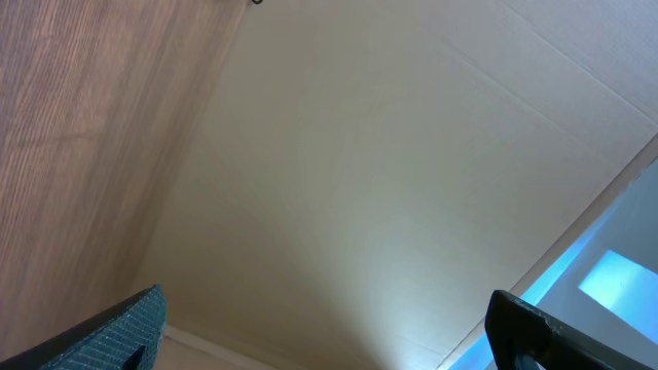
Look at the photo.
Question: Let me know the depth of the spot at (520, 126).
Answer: 59.3 cm

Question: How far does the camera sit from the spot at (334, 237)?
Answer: 66.9 cm

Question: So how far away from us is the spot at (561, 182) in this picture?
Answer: 63.5 cm

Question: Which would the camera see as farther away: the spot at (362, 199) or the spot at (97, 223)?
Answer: The spot at (362, 199)

